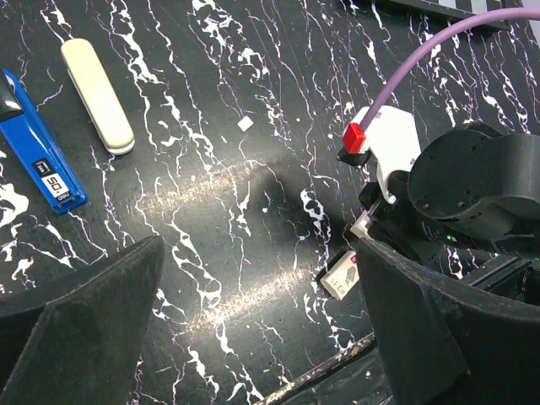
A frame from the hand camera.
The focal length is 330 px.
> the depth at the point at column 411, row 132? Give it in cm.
28.0
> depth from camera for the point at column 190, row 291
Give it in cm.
35.4
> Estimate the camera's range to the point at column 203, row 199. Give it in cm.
37.1
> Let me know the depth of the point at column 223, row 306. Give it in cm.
36.3
